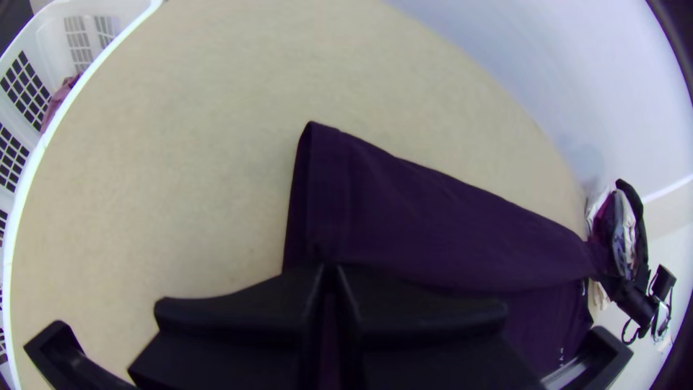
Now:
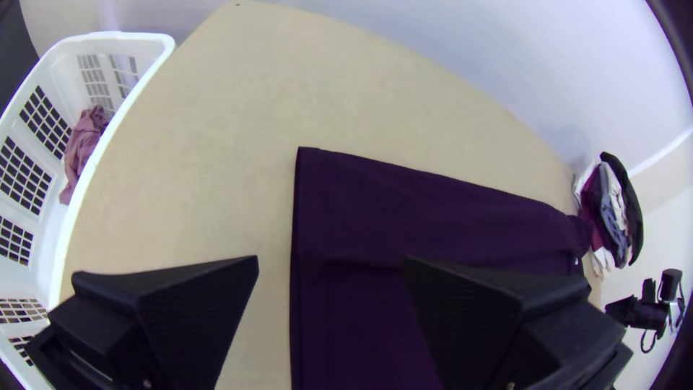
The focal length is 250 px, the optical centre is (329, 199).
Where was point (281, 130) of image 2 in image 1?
[279, 111]
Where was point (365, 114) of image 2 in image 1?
[388, 102]
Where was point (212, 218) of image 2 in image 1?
[174, 230]
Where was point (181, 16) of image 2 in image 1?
out of view
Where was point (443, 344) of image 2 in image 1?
on the gripper
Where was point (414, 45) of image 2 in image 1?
[439, 33]
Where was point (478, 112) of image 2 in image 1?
[504, 117]
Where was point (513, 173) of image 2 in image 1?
[535, 190]
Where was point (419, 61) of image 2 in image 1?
[446, 51]
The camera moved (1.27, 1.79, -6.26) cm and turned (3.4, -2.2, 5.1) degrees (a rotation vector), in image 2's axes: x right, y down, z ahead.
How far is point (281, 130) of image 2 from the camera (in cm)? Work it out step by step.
Same point in image 1: (279, 111)
Lens distortion: small
Without the rotation = (279, 111) rotated by (-3.4, 2.2, -5.1) degrees = (283, 132)
Disparity in x = 283 - 281 = 2 px, too small to triangulate
Depth ≈ 23.8 cm
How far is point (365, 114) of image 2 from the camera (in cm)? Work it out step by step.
Same point in image 1: (388, 102)
Lens distortion: too large to triangulate
Depth ≈ 27.7 cm
